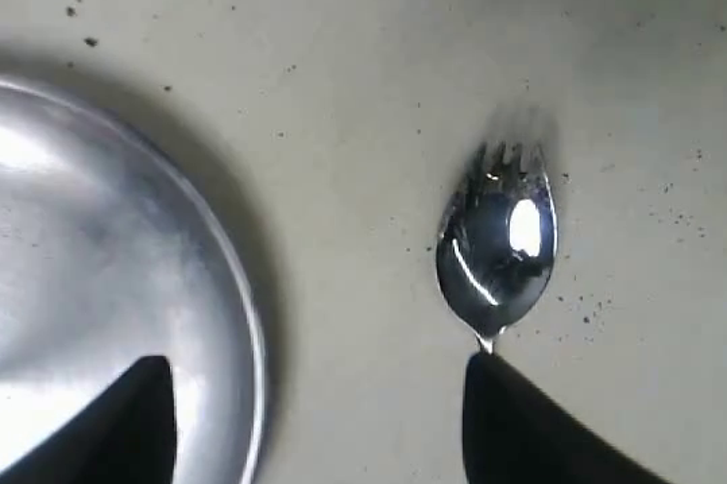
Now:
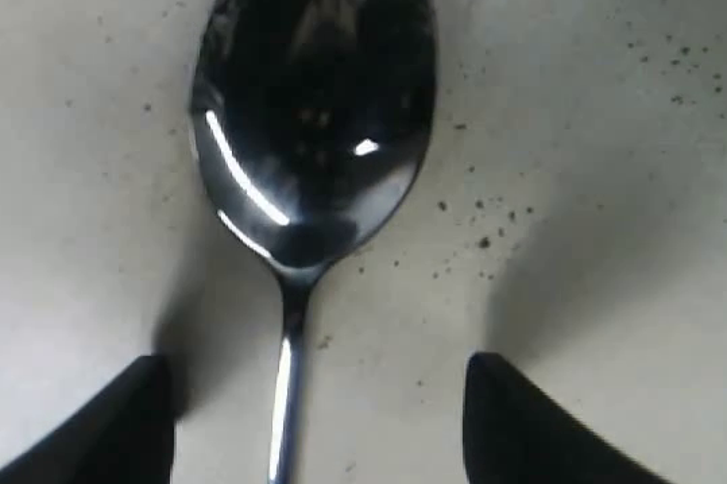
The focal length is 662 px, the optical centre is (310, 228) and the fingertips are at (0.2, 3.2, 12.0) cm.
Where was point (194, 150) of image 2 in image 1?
[434, 268]
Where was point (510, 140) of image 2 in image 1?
[594, 263]
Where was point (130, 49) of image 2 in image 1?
[402, 221]
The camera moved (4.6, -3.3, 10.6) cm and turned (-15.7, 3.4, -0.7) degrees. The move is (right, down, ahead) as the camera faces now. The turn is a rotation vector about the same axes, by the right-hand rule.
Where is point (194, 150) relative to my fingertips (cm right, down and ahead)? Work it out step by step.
In image 1: (434, 268)
Lens distortion: small
With the camera's turn undone = (434, 268) rotated by (15.7, -3.4, 0.7) degrees = (396, 86)
Disparity in x = 396 - 194 = 202 px
Pixels from centre = 396 - 310 = 86 px
Depth = (focal length * move right - pixels from centre * move ahead) / disparity = (662 * 4.6 - 86 * 10.6) / 202 = (3045.2 - 911.6) / 202 = 2133.6 / 202 = 10.6 cm
Right of the camera = (x - centre x) * depth / focal length = (194 - 310) * 10.6 / 662 = -1.9 cm
Down from the camera = (y - centre y) * depth / focal length = (150 - 228) * 10.6 / 662 = -1.2 cm
From the fingertips = (right, down, depth) - fingertips = (-1.9, -1.2, 10.6) - (0.2, 3.2, 12.0) = (-2.1, -4.4, -1.4) cm
Between the fingers? no
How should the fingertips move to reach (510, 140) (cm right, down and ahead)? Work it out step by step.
In image 1: (594, 263)
Lens distortion: small
With the camera's turn undone = (594, 263) rotated by (15.7, -3.4, 0.7) degrees = (555, 84)
Disparity in y = 84 - 140 = -56 px
Pixels from centre = 84 - 228 = -144 px
Depth = (focal length * move down - pixels from centre * move ahead) / disparity = (662 * (-3.3) - (-144) * 10.6) / (-56) = (-2184.6 - (-1526.4)) / (-56) = -658.2 / (-56) = 11.8 cm
Right of the camera = (x - centre x) * depth / focal length = (510 - 310) * 11.8 / 662 = 3.6 cm
Down from the camera = (y - centre y) * depth / focal length = (140 - 228) * 11.8 / 662 = -1.6 cm
From the fingertips = (right, down, depth) - fingertips = (3.6, -1.6, 11.8) - (0.2, 3.2, 12.0) = (3.4, -4.8, -0.2) cm
Between the fingers? no
